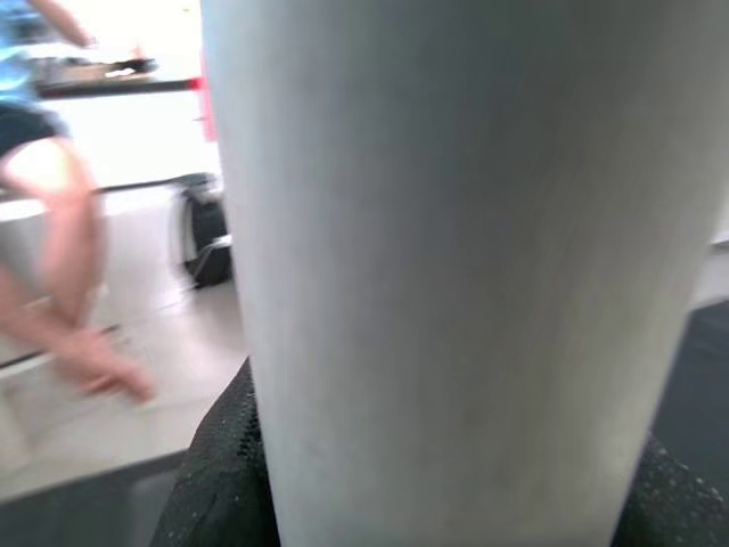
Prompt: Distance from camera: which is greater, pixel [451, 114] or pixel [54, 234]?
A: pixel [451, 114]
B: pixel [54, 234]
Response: B

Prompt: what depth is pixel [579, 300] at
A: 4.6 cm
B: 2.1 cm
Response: A

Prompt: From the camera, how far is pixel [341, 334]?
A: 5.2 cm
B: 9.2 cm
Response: A

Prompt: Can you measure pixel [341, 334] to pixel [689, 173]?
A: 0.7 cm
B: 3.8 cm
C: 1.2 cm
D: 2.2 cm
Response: B

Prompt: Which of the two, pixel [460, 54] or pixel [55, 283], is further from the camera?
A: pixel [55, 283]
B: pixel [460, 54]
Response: A

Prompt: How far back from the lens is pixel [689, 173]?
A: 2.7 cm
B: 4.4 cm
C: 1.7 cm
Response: B

